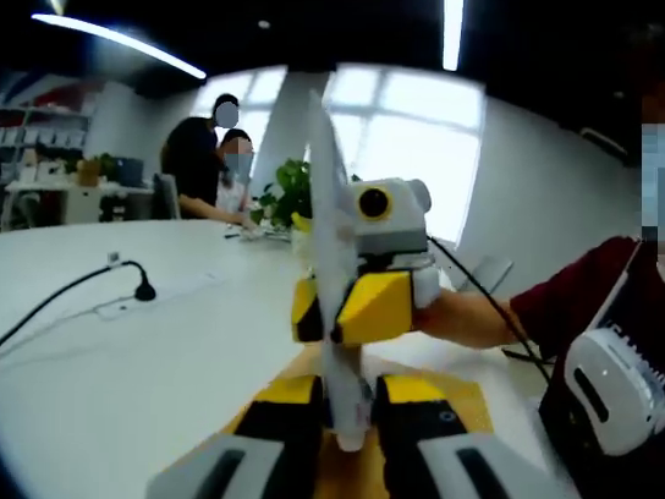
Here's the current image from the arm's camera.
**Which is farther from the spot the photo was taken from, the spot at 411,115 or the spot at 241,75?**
spot at 241,75

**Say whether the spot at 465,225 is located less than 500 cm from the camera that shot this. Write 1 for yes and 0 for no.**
1

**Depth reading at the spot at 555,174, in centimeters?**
177

